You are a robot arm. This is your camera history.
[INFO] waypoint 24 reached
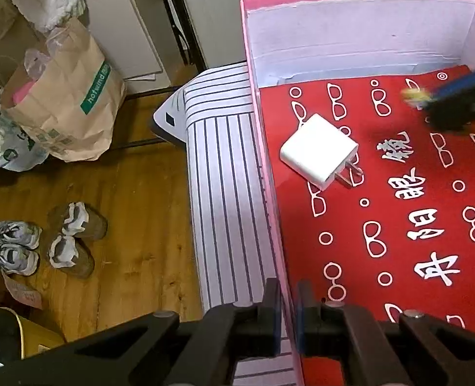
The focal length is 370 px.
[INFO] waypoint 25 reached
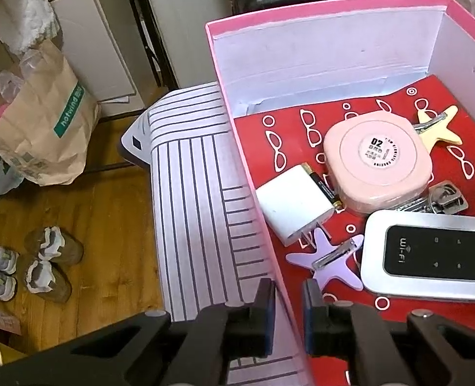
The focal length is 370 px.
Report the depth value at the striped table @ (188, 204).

Roughly 28.9 centimetres.

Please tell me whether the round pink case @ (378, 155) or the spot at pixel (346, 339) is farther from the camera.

It's the round pink case @ (378, 155).

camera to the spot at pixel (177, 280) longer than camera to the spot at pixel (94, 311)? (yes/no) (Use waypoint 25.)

No.

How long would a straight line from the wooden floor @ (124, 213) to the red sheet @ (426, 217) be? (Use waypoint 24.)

It comes to 102.7 centimetres.

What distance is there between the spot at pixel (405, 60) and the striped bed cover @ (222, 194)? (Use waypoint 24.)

The distance is about 20.0 centimetres.

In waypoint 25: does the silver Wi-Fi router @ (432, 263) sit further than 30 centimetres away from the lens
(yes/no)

No.

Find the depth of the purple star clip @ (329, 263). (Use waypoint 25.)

Looks like 23.1 centimetres.

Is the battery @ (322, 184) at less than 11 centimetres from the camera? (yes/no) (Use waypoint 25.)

No.

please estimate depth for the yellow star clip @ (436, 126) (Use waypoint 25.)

Roughly 26.0 centimetres.

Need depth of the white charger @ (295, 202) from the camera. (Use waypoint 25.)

Somewhere near 24.8 centimetres.

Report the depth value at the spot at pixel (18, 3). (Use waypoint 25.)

Roughly 77.5 centimetres from the viewpoint.

